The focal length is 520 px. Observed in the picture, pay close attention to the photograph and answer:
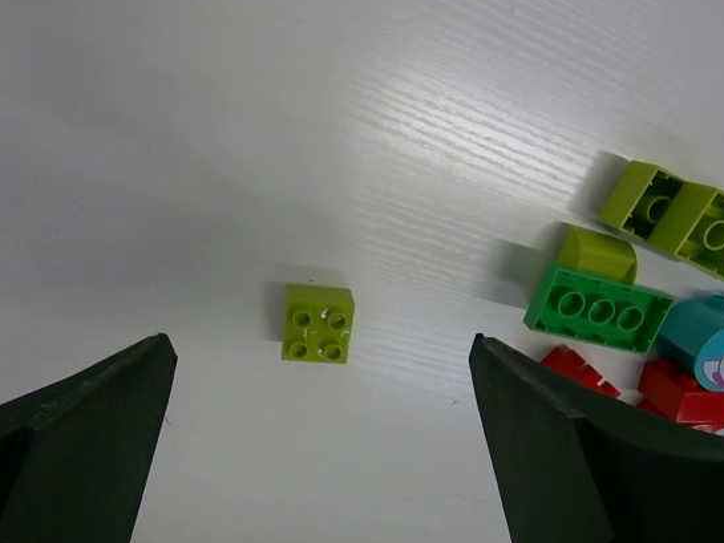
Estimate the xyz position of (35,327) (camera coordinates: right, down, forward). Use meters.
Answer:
(-0.155, 0.026, 0.239)

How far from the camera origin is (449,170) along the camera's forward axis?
0.242 m

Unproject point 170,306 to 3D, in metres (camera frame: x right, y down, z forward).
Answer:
(-0.091, 0.017, 0.245)

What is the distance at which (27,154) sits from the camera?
0.702 ft

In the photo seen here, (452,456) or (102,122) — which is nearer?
(102,122)

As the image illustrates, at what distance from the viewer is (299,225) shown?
0.241 metres

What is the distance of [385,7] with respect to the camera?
215mm

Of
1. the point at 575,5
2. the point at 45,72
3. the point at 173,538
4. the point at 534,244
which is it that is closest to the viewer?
the point at 45,72

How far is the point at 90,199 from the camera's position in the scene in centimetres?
22.4

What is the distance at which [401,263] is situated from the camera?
0.833 feet

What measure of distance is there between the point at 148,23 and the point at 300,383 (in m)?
0.178

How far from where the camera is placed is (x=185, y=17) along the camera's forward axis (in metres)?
0.206

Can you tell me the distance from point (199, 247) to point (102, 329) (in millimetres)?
64

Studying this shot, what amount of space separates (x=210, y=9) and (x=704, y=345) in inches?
10.74

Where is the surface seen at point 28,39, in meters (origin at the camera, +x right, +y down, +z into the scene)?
(-0.131, -0.092, 0.200)

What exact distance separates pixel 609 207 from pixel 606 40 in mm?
74

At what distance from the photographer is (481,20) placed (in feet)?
0.728

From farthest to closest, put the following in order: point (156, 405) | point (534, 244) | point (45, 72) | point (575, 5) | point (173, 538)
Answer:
point (173, 538) → point (534, 244) → point (575, 5) → point (45, 72) → point (156, 405)

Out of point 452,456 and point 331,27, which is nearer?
point 331,27

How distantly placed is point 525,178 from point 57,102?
20.7cm

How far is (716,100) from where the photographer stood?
0.812 feet

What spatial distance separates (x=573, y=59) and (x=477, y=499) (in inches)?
9.65

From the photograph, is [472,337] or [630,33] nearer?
[630,33]
